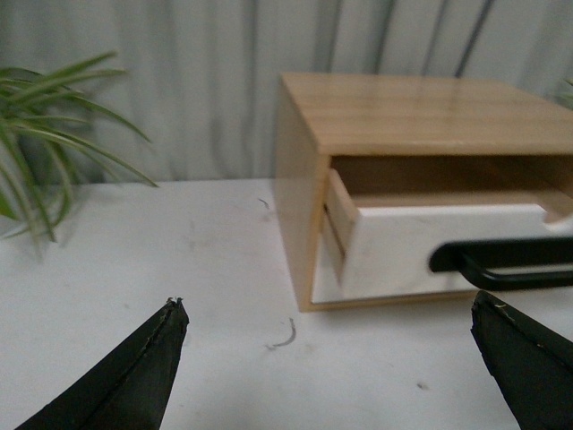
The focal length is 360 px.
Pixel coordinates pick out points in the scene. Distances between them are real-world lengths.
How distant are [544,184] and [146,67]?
0.54 meters

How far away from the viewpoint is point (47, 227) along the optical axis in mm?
451

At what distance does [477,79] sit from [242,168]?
0.42 meters

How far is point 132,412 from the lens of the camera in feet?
0.24

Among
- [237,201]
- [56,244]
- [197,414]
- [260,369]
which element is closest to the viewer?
[197,414]

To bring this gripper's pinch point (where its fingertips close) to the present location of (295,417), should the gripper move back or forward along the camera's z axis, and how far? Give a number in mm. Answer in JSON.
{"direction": "forward", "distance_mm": 218}

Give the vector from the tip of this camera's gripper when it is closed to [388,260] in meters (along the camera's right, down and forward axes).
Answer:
(0.068, 0.009, 0.167)

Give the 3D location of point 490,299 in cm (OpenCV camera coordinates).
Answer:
(5.4, 2.1, 9.5)

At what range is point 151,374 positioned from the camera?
0.08m

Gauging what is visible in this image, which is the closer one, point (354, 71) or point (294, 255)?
point (294, 255)

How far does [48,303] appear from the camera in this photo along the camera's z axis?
402 millimetres

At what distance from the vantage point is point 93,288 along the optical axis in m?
0.43

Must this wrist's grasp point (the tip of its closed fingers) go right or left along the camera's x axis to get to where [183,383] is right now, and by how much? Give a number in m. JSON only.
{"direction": "left", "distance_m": 0.107}

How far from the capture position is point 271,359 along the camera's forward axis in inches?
14.35

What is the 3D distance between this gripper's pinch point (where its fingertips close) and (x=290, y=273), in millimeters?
364

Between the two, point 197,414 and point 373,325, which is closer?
point 197,414

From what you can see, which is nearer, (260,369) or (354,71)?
(260,369)

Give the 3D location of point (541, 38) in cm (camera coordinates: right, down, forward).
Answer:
(40.4, -28.8, 56.1)

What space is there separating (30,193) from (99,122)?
146 mm

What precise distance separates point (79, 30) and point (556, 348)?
23.35 inches

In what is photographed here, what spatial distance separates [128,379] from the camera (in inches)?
2.80

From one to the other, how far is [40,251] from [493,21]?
2.375ft

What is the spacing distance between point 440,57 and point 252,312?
0.48m

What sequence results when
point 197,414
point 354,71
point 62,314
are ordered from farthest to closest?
point 354,71
point 62,314
point 197,414

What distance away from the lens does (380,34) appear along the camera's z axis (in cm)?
53.0

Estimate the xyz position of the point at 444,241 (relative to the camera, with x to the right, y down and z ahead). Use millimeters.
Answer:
(118, 16, 265)

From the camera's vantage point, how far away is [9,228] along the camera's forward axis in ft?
1.61
